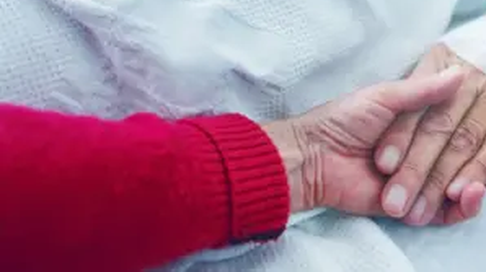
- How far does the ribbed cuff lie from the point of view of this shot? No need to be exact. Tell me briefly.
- Measured from the camera, the ribbed cuff is 75 centimetres away.
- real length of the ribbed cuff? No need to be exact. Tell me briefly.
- Along its longest axis, the ribbed cuff measures 8 centimetres.
